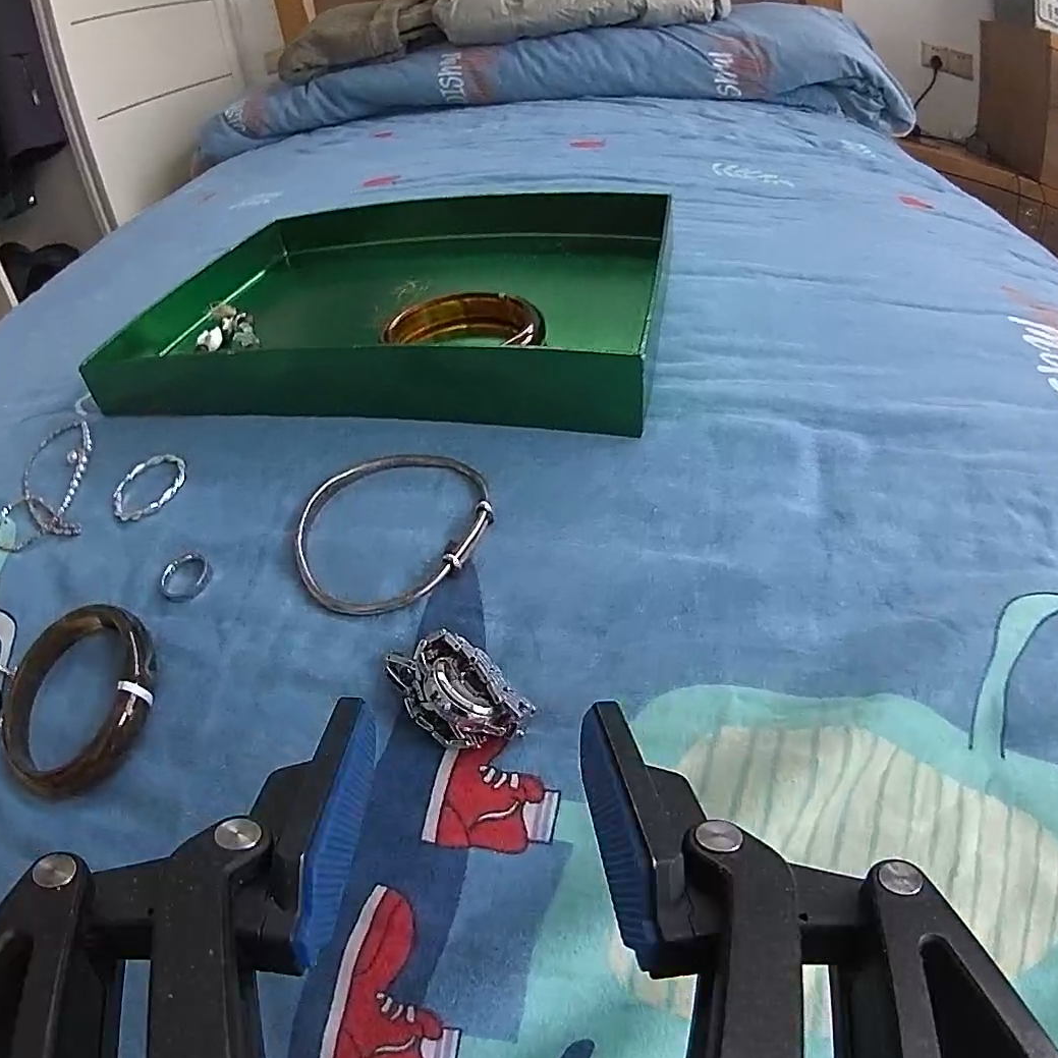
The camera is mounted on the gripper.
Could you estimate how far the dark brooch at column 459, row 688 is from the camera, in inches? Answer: 6.2 inches.
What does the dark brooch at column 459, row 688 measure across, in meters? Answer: 0.032 meters.
